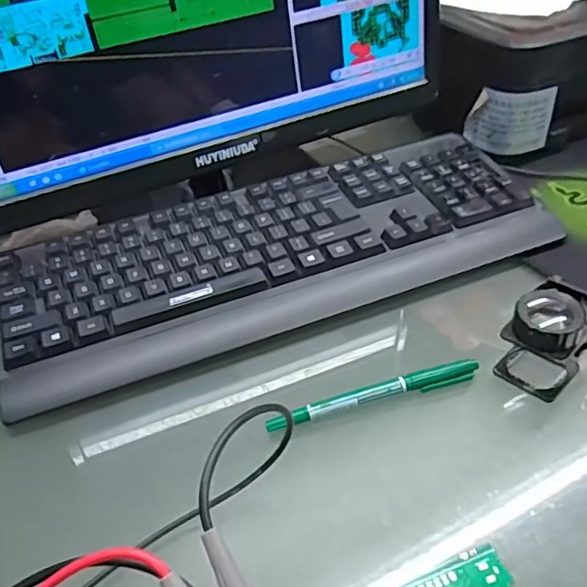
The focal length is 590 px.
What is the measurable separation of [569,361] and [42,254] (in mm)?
393

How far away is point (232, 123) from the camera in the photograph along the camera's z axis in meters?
0.50

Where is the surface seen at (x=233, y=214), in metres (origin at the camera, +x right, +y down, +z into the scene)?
(-0.050, -0.065, 0.487)

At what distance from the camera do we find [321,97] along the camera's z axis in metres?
0.52

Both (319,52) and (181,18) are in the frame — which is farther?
(319,52)

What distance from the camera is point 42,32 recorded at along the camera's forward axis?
0.41 m

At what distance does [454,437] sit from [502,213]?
21.2 centimetres

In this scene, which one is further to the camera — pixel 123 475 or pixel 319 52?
pixel 319 52

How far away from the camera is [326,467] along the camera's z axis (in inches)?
13.41

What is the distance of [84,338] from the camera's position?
0.40 meters

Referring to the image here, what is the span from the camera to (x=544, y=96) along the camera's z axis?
56.1 centimetres

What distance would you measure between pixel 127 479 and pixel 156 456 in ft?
0.07

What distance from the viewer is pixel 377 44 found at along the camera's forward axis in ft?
1.71

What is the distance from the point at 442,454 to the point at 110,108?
2.470 ft

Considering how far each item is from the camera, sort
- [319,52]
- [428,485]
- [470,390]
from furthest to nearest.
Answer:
[319,52]
[470,390]
[428,485]

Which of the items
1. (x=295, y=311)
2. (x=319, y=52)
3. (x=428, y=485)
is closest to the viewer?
(x=428, y=485)

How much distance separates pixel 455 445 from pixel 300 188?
0.26 metres

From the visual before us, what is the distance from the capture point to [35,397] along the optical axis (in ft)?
1.25

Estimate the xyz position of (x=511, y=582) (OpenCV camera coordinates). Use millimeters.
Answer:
(104, 138, 282)

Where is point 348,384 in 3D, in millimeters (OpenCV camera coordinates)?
(36, 60, 391)

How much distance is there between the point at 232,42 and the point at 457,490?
1.205ft

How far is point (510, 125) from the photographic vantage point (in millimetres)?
566

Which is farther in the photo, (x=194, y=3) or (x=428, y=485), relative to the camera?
(x=194, y=3)
